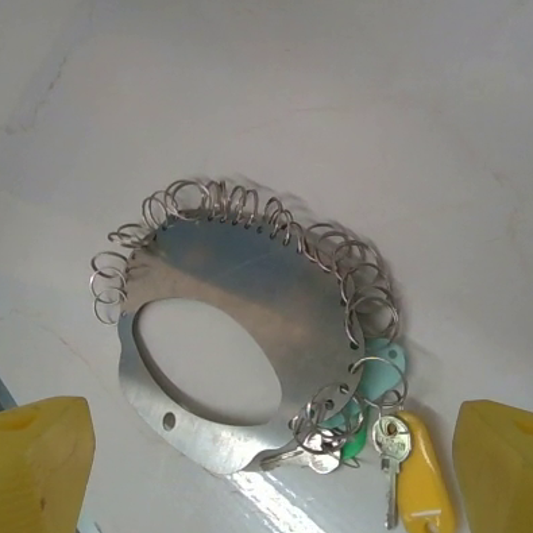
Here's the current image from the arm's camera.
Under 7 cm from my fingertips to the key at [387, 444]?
No.

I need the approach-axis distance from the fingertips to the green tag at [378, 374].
Along where the gripper points, the separation between its tips and the green tag at [378, 374] is 10.1 cm.

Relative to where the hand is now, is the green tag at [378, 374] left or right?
For alignment with the green tag at [378, 374], the direction of travel is right.

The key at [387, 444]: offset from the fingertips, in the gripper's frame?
The hand-frame displacement from the fingertips to the key at [387, 444] is 4.6 cm to the right, 9.6 cm down and 8.1 cm forward.

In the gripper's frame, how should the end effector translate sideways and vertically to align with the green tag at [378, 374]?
The alignment correction needed for the green tag at [378, 374] in the gripper frame is 4.4 cm to the right and 7.7 cm down.

